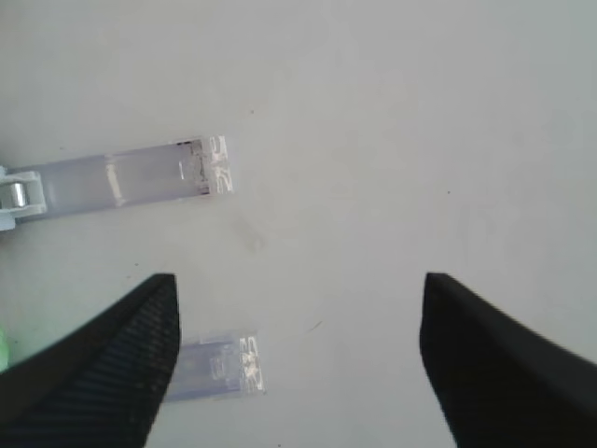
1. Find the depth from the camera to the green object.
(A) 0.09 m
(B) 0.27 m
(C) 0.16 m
(B)
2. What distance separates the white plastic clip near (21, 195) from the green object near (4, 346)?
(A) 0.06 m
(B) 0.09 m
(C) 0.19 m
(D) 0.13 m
(B)
